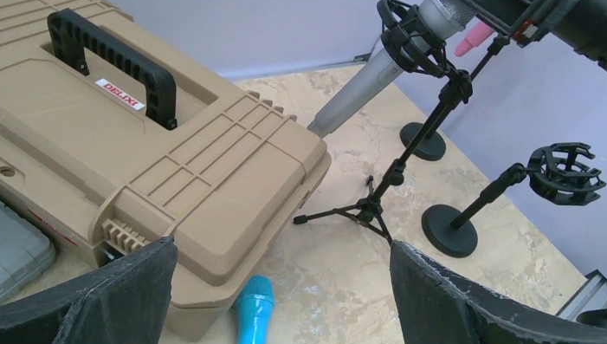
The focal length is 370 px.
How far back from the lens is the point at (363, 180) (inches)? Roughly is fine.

28 inches.

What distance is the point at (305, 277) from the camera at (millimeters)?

541 millimeters.

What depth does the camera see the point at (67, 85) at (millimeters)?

354 millimeters.

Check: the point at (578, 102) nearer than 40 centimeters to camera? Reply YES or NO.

NO.

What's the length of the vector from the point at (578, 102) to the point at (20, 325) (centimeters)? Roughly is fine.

87 centimeters.

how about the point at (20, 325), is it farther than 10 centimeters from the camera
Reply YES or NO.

NO.

